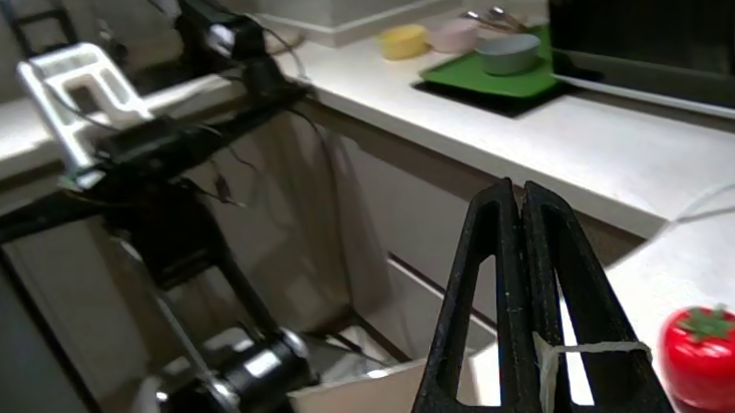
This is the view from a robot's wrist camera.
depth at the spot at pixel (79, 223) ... 1.58 m
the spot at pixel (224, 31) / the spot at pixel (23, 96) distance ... 0.77 m
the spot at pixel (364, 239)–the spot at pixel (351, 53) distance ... 0.43 m
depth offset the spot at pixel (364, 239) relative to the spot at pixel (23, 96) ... -0.28 m
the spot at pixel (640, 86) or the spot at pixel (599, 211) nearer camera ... The spot at pixel (599, 211)
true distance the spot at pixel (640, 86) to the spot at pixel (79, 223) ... 1.26 m
